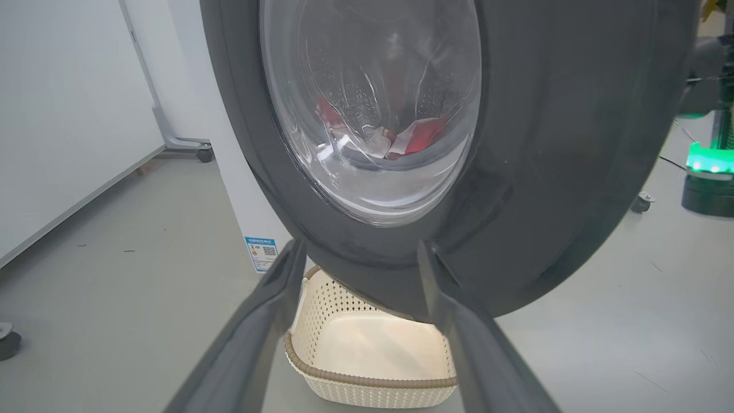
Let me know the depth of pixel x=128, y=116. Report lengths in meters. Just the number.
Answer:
0.827
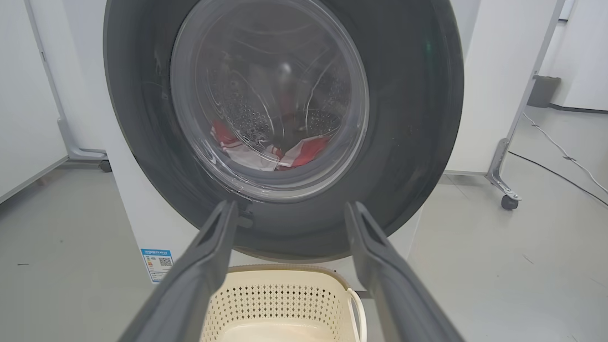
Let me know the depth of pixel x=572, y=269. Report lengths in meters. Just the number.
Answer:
0.716
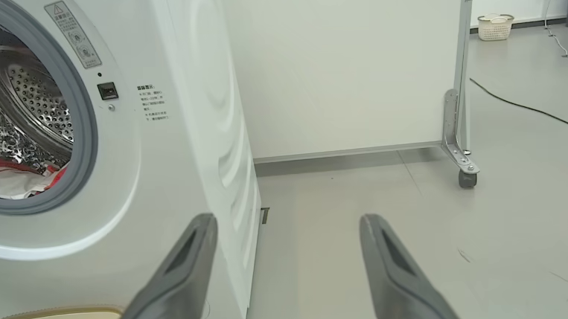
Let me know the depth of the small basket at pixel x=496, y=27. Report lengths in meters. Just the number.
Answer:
2.359
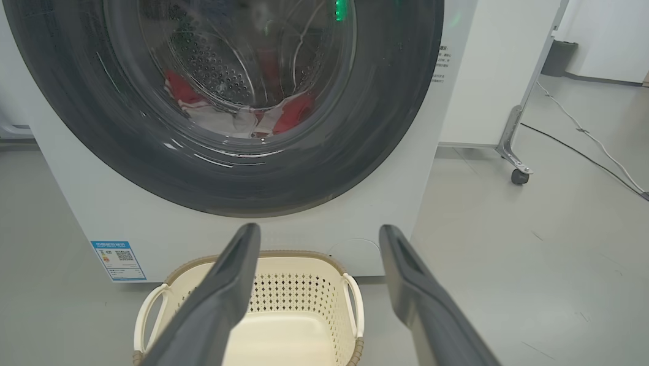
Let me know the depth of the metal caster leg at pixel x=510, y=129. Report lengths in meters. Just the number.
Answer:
1.019
